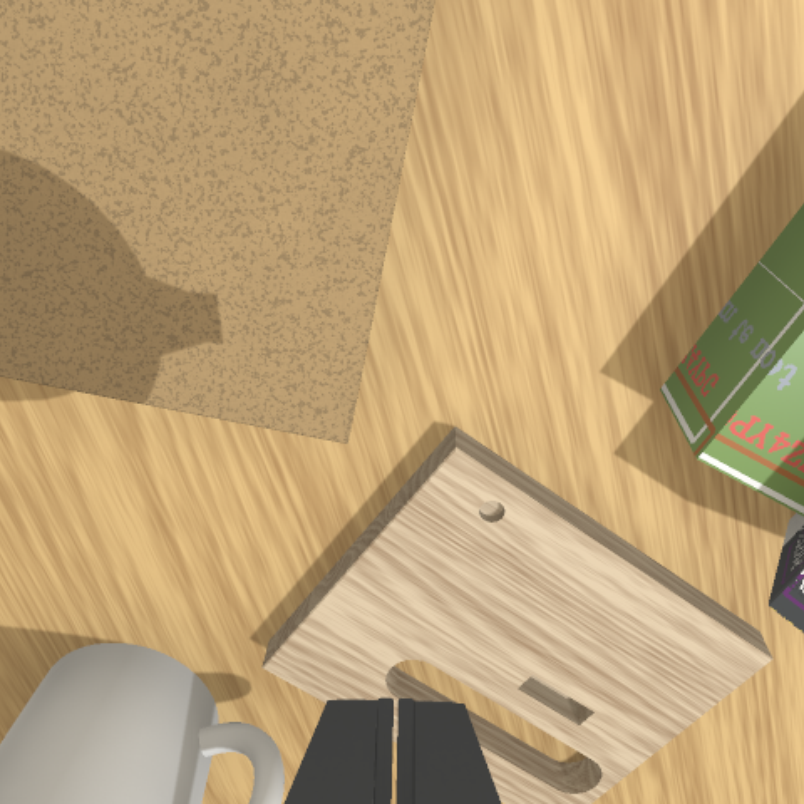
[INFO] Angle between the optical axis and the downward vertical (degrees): 26 degrees
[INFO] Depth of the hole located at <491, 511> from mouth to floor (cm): 0.4 cm
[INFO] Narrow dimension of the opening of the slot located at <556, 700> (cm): 0.8 cm
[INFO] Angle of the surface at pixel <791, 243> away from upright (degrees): 0 degrees
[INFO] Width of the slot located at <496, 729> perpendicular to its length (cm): 2.0 cm
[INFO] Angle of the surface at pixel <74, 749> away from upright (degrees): 2 degrees
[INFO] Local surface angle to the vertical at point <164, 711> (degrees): 3 degrees
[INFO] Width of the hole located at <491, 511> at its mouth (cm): 0.8 cm
